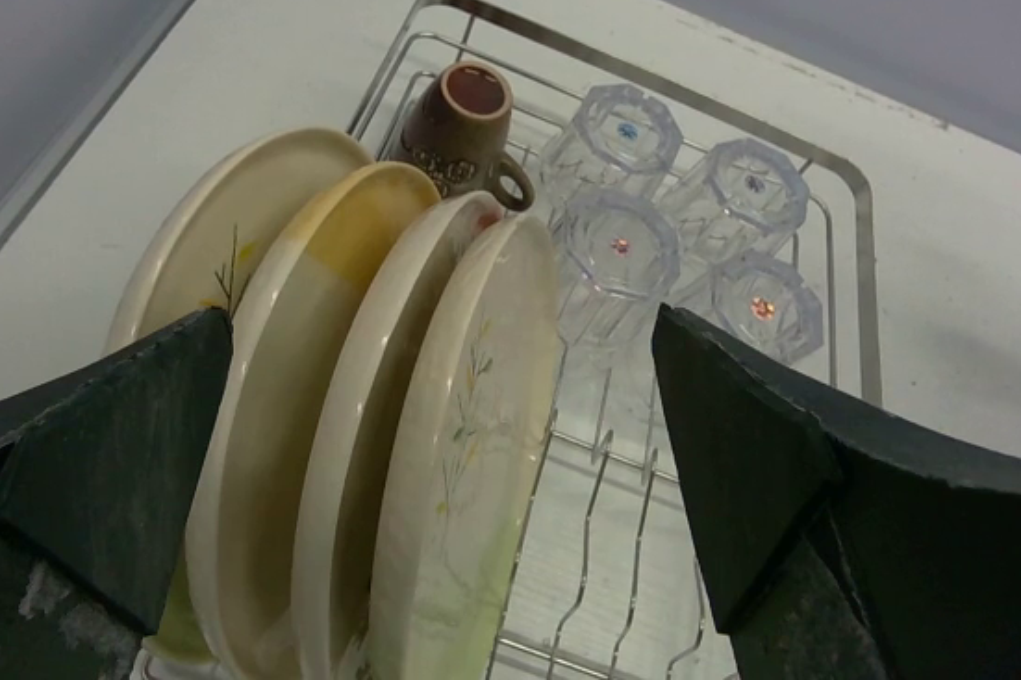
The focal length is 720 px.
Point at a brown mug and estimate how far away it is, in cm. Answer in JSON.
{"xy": [453, 138], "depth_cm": 39.9}
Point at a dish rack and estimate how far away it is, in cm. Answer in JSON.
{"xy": [605, 601], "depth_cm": 39.0}
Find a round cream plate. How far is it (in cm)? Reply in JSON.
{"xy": [469, 440], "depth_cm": 26.8}
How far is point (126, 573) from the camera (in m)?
0.104
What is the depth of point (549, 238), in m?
0.328
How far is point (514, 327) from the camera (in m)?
0.312
